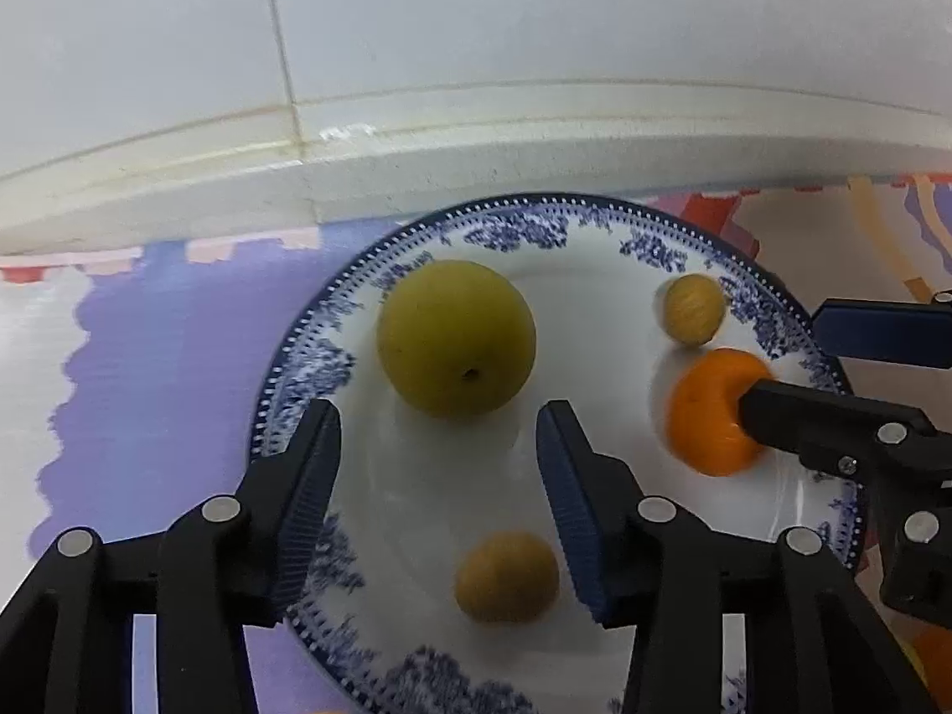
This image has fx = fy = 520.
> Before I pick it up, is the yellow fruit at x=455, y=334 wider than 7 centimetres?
no
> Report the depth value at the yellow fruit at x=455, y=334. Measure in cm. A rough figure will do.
Close to 14 centimetres.
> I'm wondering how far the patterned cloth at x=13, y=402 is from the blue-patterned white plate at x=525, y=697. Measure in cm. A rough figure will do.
Approximately 23 centimetres.
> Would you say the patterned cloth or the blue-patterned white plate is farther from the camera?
Looks like the patterned cloth.
